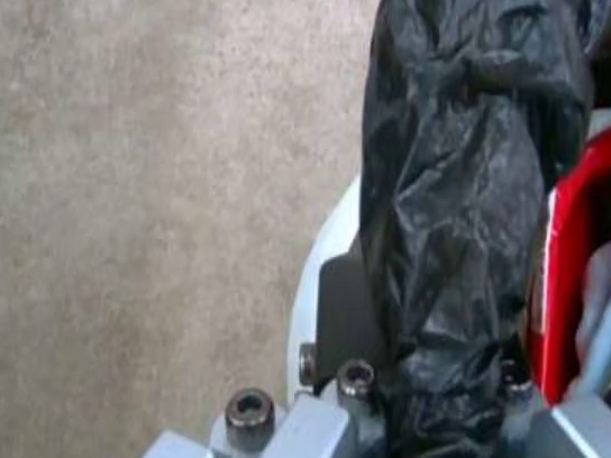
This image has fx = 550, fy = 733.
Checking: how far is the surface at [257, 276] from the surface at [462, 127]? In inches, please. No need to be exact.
17 inches.
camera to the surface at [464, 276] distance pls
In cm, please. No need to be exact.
9 centimetres.
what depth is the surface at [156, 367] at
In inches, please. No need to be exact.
19 inches.
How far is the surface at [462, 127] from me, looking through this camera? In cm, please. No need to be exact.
10 centimetres.
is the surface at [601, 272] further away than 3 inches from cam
Yep.
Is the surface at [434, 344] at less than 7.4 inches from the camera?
Yep.
